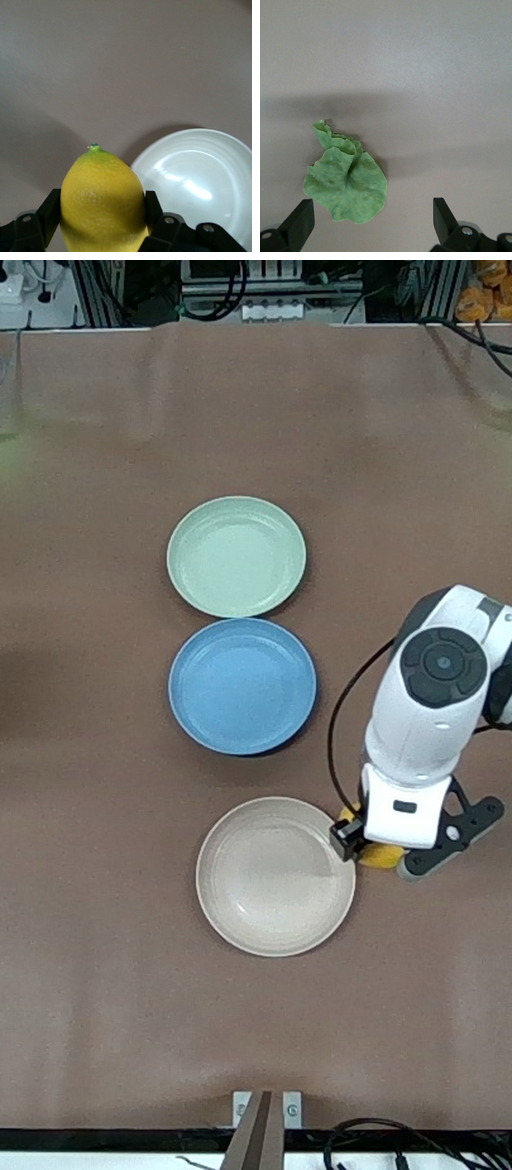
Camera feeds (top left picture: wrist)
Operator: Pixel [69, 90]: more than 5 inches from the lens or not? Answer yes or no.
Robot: yes
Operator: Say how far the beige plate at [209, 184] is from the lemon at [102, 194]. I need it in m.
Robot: 0.181 meters
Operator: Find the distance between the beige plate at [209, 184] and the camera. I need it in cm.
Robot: 25.6 centimeters
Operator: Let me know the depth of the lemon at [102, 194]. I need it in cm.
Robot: 12.2 centimeters
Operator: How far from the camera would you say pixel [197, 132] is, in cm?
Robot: 24.3 centimeters
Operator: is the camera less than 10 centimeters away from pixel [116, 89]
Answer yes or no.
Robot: no
